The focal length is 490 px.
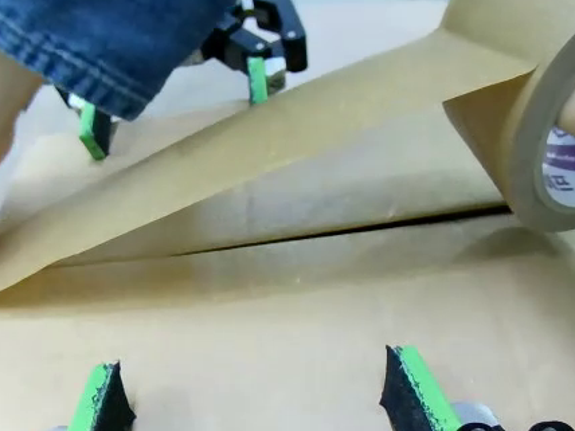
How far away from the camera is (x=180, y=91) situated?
0.53 meters

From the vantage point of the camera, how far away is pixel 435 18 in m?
0.64

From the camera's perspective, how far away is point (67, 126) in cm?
48.8

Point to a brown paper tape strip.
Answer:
(249, 156)

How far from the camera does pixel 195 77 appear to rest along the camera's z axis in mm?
549

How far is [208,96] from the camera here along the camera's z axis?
1.676 ft

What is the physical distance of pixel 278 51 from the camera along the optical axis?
0.881 feet

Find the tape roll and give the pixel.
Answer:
(538, 129)
